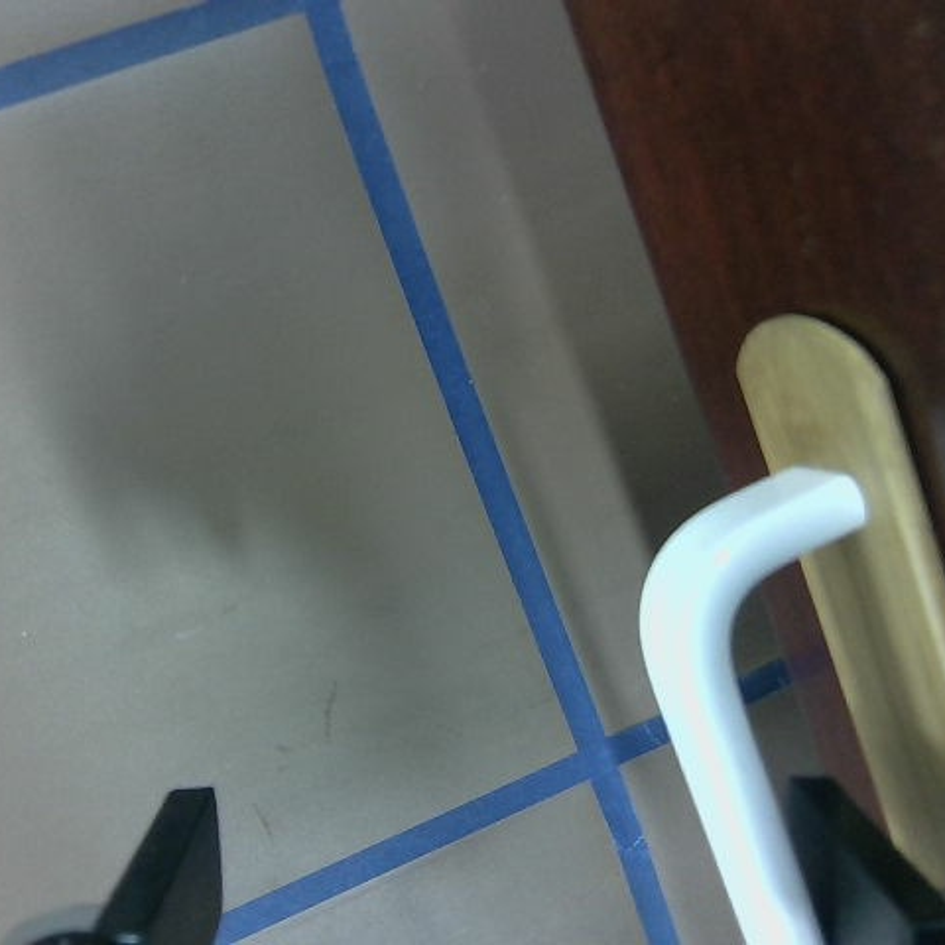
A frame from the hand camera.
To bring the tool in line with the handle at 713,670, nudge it right.
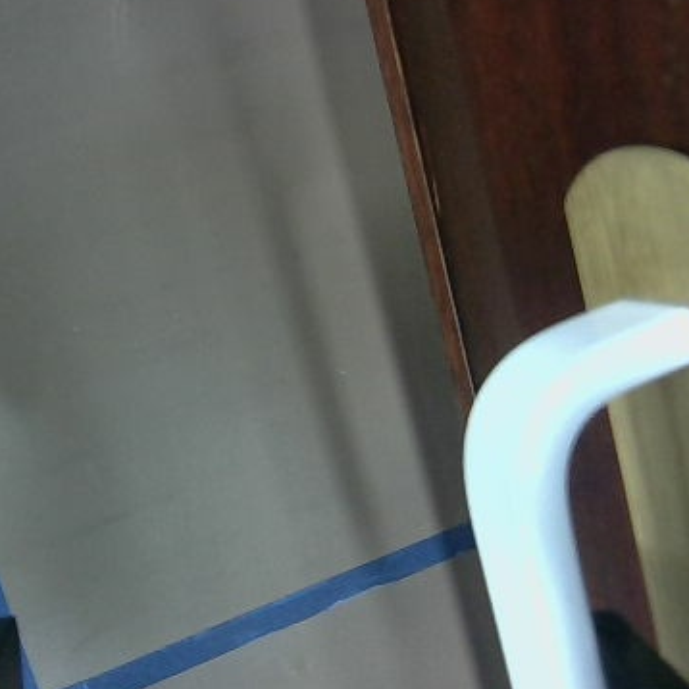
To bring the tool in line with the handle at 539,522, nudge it right.
